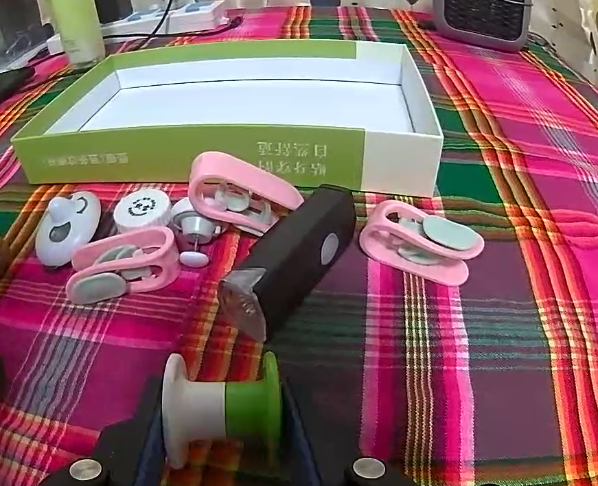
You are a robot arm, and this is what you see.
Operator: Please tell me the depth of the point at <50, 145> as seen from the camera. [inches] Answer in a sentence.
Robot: From the viewpoint of this photo, the point at <50, 145> is 8 in away.
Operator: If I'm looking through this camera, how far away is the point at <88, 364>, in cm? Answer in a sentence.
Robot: The point at <88, 364> is at a depth of 14 cm.
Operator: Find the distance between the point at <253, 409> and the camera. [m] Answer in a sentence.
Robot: The distance from the camera to the point at <253, 409> is 0.10 m.
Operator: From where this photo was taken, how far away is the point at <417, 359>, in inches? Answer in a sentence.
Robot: Seen from the camera, the point at <417, 359> lies at a depth of 6 in.
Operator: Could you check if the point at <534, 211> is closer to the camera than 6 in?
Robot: No
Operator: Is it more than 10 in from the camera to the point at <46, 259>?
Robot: No
